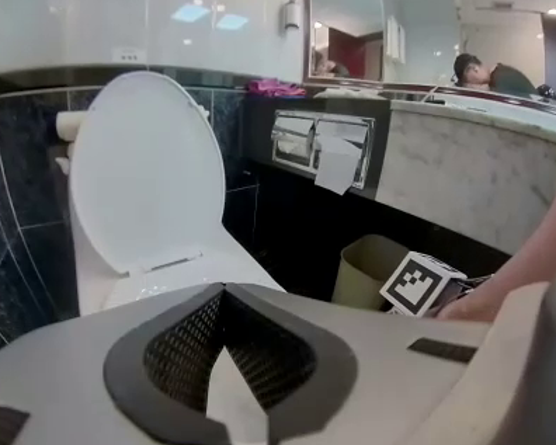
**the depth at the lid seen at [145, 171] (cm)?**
38.7 centimeters from the camera.

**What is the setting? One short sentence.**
It is a bathroom with dark tiled walls and a marble counter.

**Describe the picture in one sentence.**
A wide-angle view from a gripper shows a white toilet with its lid up, a toilet paper holder, a bin, a black-and-white marker cube by a person's hand, and a mirror reflecting a person.

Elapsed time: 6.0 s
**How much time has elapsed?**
6.0 seconds

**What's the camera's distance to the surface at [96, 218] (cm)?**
33.1 centimeters from the camera.

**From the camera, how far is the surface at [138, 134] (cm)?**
35.4 centimeters, roughly.

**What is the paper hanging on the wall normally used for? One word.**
Wiping

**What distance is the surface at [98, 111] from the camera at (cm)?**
The depth is 28.0 centimeters.

